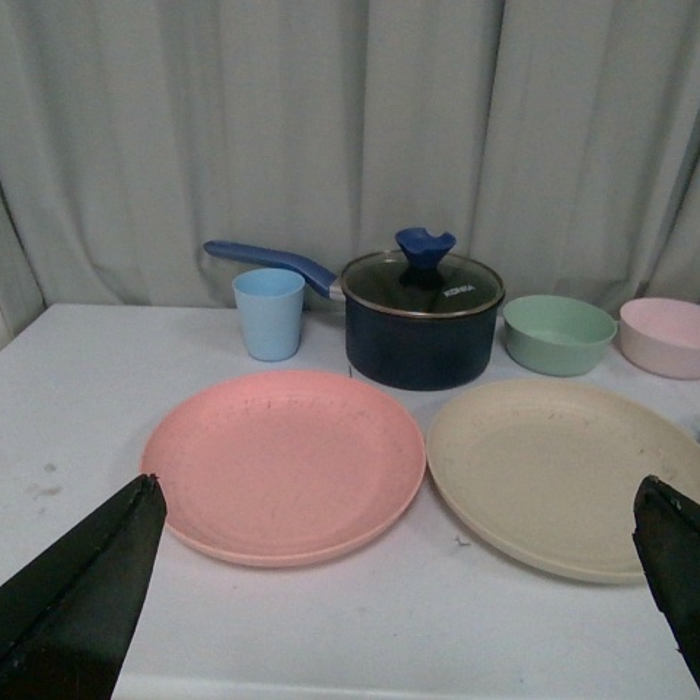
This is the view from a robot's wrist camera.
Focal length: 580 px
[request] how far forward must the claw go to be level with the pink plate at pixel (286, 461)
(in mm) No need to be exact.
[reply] around 303 mm
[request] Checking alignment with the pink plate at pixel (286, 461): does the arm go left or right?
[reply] left
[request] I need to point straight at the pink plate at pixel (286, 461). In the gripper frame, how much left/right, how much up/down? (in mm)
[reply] left by 47 mm, then down by 250 mm
